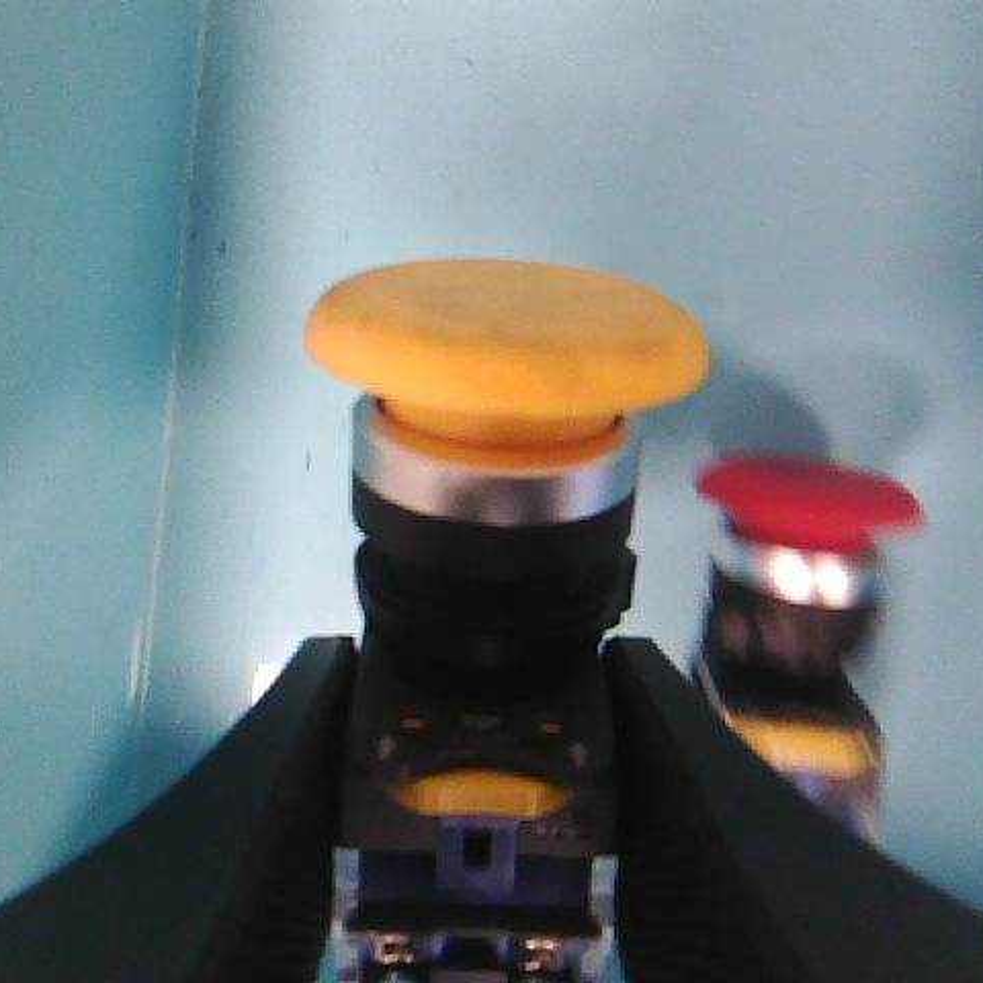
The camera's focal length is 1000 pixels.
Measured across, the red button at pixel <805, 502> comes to 1.5 cm.
